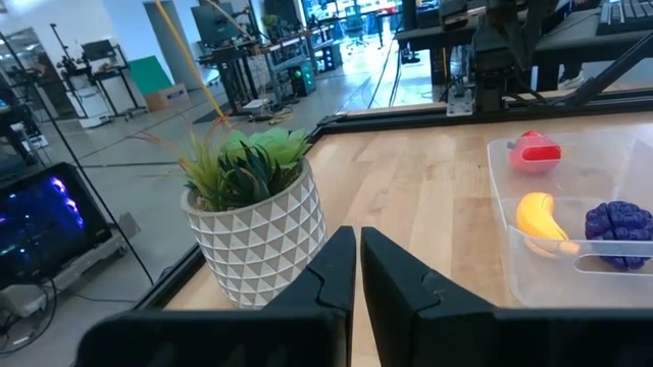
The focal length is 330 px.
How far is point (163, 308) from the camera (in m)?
0.381
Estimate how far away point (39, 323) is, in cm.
157.8
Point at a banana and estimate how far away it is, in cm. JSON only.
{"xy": [536, 222], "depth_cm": 32.8}
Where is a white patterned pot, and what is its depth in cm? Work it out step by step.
Position in the image: (261, 240)
Edge pixels: (203, 253), (324, 223)
Apparent size = sqrt((324 - 203)^2 + (253 - 223)^2) = 125 px
Real size ≈ 12.2 cm
Distance from the camera = focal length * real size / apparent size = 330 * 12.2 / 125 = 32.2 cm
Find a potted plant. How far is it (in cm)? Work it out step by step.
Position in the image: (250, 198)
Edge pixels: (191, 227), (319, 201)
Apparent size = sqrt((319 - 191)^2 + (227 - 201)^2) = 131 px
Real size ≈ 12.3 cm
Distance from the camera = focal length * real size / apparent size = 330 * 12.3 / 131 = 31.0 cm
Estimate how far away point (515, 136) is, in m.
0.590
